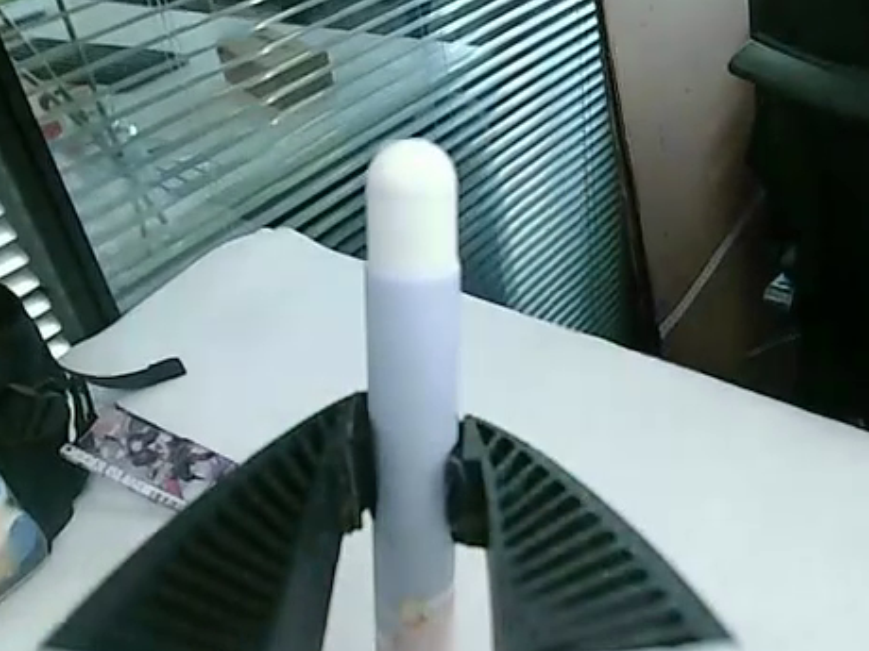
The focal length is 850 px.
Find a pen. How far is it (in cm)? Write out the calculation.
Location: (408, 331)
Endpoints: (375, 440), (457, 440)
Apparent span = 457 - 375 = 82 px
Real span ≈ 1.3 cm
Distance from the camera = focal length × real span / apparent span = 850 × 1.3 / 82 = 13.5 cm
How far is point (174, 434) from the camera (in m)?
0.544
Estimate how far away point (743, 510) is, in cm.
46.3
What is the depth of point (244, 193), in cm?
85.9
